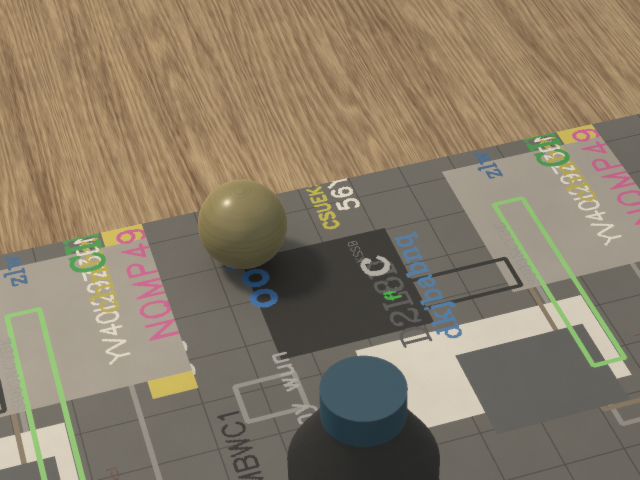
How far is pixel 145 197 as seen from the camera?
1901 mm

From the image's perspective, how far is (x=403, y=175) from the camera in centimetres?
77.8

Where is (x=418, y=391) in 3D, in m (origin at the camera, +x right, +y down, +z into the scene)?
(0.044, 0.067, 0.668)

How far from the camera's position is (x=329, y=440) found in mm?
513

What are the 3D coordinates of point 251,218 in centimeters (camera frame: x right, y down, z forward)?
(-3.2, -1.0, 69.9)

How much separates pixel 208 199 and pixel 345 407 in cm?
23.1

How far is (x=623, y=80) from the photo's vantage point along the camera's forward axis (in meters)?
2.063

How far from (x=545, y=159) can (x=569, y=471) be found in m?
0.207

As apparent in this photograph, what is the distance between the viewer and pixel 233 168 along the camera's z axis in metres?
1.940

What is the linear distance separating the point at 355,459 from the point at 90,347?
218 millimetres

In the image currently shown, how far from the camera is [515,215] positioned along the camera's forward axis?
29.65 inches

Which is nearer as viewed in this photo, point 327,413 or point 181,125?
point 327,413

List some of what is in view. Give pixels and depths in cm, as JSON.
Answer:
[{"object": "ball", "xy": [242, 224], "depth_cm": 69.9}]

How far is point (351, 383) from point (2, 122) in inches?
62.48

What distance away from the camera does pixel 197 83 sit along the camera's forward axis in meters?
2.078

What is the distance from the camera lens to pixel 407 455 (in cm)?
51.6

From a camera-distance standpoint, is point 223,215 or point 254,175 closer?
point 223,215

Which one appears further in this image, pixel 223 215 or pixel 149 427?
pixel 223 215
